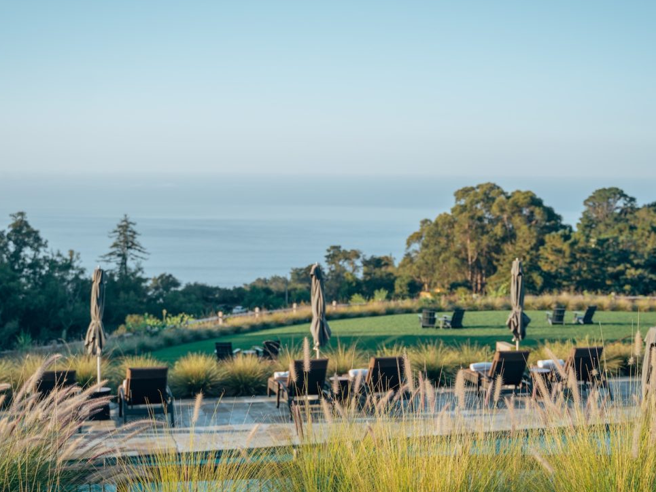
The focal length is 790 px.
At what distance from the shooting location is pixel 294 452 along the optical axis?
16.8 feet

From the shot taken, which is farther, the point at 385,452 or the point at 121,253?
the point at 121,253

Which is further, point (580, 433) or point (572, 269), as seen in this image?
point (572, 269)

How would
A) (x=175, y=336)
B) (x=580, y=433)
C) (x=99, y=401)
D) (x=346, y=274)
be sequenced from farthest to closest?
(x=346, y=274), (x=175, y=336), (x=99, y=401), (x=580, y=433)

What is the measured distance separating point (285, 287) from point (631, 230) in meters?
24.4

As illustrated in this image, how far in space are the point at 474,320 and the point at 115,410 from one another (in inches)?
541

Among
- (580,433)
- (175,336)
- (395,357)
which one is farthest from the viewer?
(175,336)

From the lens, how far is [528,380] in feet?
37.1

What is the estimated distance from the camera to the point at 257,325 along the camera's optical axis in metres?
22.9

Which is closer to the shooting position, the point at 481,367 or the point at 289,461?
the point at 289,461

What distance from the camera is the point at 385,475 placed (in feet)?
14.9

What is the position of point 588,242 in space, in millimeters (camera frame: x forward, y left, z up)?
(40763, -13471, 188)

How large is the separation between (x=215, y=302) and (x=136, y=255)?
12.9m

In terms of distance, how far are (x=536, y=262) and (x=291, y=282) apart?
2106 centimetres

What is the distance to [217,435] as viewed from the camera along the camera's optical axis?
849 cm

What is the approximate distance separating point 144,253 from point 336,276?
18.0m

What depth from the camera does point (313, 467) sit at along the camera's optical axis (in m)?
4.84

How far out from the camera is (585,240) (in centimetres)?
4292

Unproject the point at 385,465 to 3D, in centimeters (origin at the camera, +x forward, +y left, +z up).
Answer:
(455, -33, -127)

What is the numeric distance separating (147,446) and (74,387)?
2.56 meters

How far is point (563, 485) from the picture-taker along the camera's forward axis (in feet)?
14.8

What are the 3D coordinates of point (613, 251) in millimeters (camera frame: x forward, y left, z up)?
(40568, -14704, -268)

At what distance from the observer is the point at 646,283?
4002 centimetres
